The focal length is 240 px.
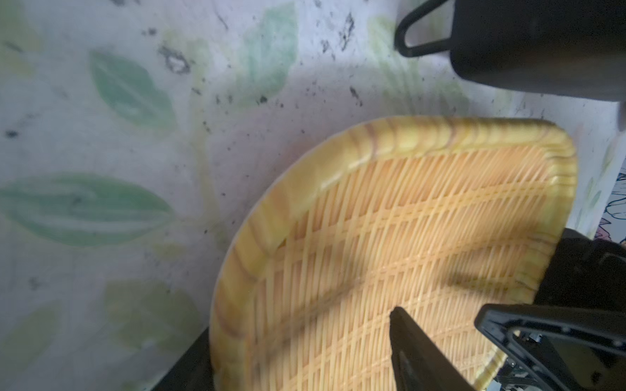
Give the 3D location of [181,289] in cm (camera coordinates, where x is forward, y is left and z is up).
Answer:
(8.5, 4.6, -3.1)

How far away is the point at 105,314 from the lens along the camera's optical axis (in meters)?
0.075

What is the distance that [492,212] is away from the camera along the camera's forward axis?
0.140m

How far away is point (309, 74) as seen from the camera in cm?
8.8

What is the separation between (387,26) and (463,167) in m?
0.069

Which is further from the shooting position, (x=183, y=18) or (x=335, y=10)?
(x=335, y=10)

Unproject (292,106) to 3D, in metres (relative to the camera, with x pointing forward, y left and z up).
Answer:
(0.088, 0.008, 0.031)

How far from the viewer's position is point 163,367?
0.090m

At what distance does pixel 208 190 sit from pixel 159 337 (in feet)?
0.173

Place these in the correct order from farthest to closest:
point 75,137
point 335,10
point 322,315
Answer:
point 322,315, point 335,10, point 75,137

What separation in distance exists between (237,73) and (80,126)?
0.143 feet

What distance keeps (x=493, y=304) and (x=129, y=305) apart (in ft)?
0.530

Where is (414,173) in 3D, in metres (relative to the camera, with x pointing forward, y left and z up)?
(0.102, -0.044, 0.009)

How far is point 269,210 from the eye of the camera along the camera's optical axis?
0.066 m

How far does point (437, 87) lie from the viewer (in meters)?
0.124

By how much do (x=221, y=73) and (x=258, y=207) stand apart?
1.63 inches

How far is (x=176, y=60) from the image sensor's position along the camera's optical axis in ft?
0.220

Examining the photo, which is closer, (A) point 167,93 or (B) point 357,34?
(A) point 167,93

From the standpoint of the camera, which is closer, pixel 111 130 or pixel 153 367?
pixel 111 130

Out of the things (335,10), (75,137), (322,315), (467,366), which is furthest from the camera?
(467,366)

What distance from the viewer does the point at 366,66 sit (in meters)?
0.099

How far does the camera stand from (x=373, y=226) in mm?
106
